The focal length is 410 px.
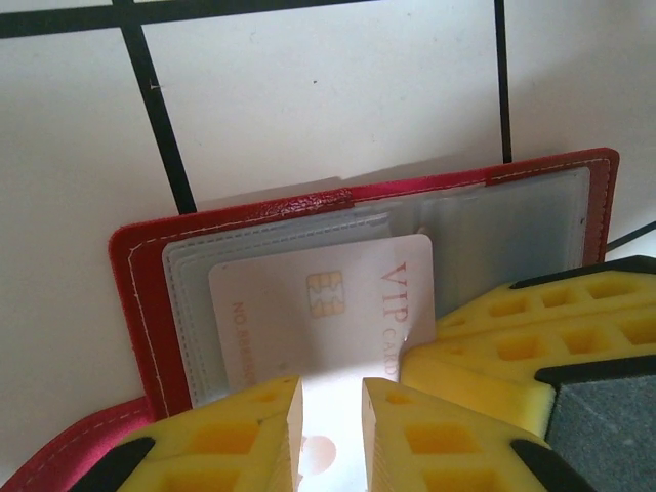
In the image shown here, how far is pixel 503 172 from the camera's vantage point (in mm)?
121

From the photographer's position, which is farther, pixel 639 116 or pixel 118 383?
pixel 639 116

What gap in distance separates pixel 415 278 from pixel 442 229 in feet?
0.065

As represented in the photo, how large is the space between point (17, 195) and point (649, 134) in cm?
20.9

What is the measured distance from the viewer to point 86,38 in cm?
7.7

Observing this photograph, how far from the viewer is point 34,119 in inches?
3.00

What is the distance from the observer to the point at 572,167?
130 mm

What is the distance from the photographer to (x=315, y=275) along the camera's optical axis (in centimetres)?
9.9

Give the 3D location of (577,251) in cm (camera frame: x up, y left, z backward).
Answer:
(-0.1, -8.8, -14.1)

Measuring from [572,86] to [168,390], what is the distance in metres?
0.155

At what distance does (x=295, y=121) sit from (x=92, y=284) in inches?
2.31

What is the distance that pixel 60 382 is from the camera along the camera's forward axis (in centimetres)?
8.8

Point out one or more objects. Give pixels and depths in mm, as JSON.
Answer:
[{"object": "pale VIP chip card", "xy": [306, 329], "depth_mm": 101}, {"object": "tiled desk", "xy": [306, 104], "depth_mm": 98}]

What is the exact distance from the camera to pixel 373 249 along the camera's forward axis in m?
0.101

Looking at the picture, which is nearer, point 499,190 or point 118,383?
point 118,383

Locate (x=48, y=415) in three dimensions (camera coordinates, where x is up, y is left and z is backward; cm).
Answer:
(-3.7, 6.1, -8.8)

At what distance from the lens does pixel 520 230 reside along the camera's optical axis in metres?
0.129
